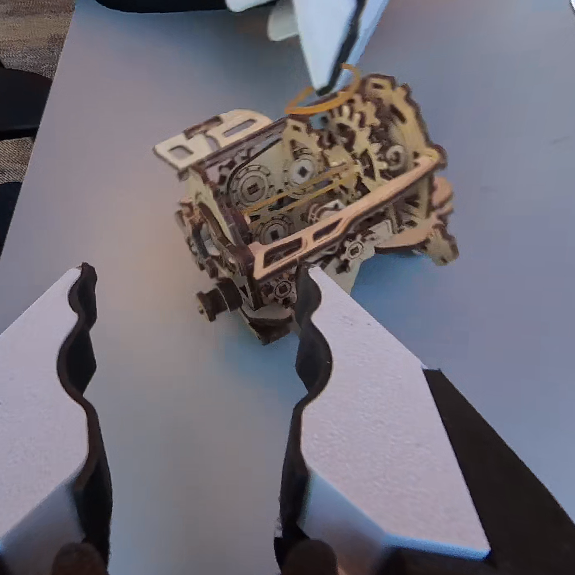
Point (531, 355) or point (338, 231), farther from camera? The more distant is point (531, 355).
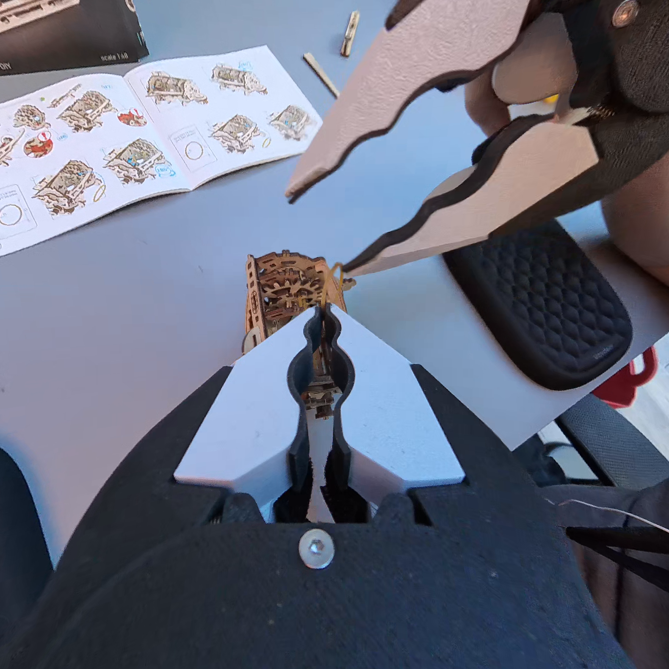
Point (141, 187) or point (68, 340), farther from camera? The more distant is point (141, 187).
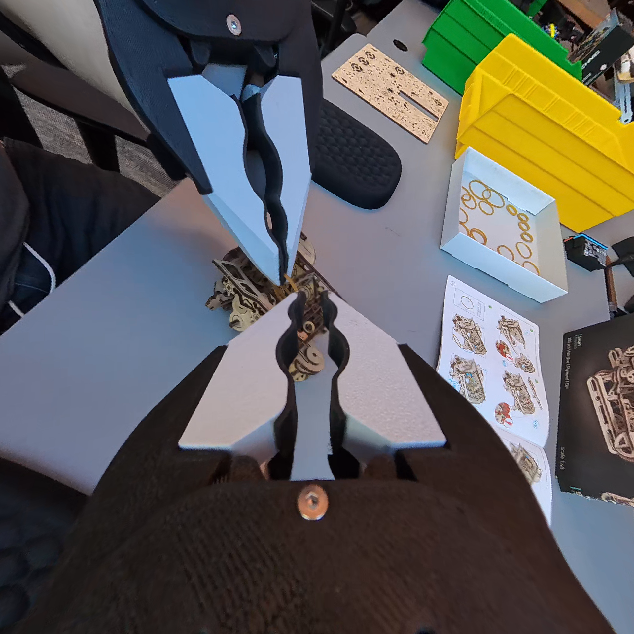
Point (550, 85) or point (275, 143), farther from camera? The more distant is point (550, 85).
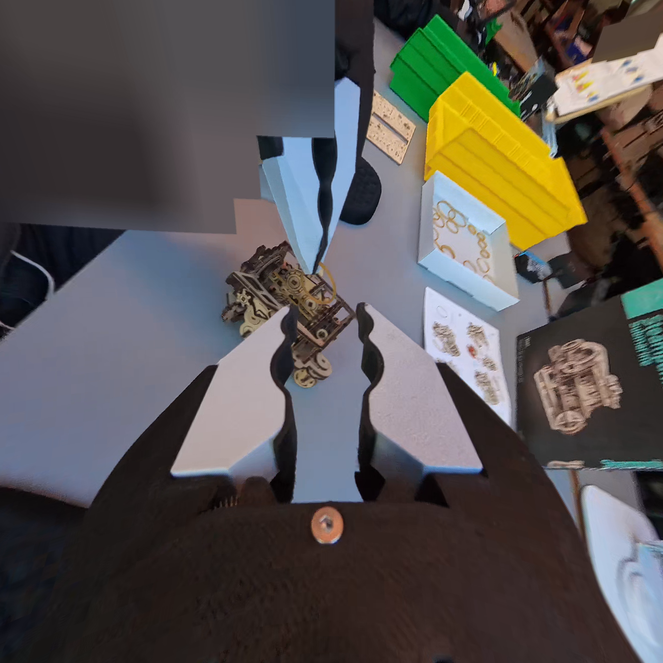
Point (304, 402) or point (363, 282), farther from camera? The more distant is point (363, 282).
